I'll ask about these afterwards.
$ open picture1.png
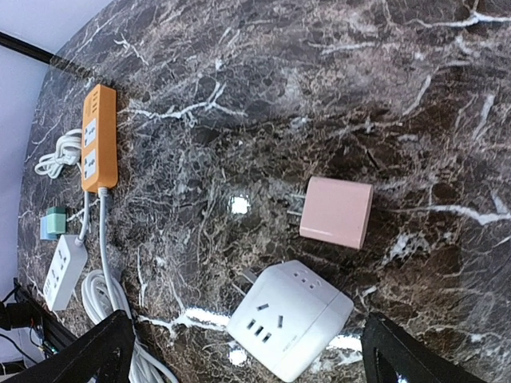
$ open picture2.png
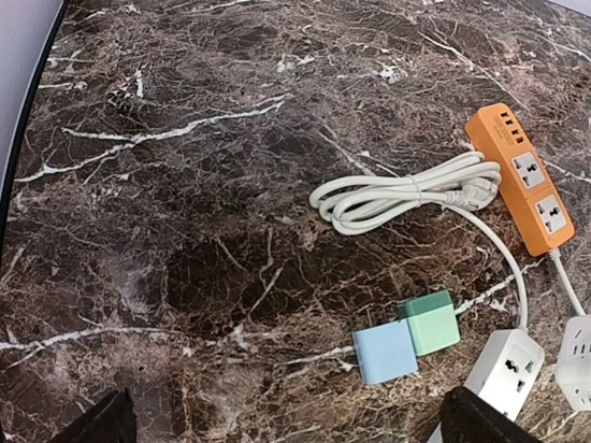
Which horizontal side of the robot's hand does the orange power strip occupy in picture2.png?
right
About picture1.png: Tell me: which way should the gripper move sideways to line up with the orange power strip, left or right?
left
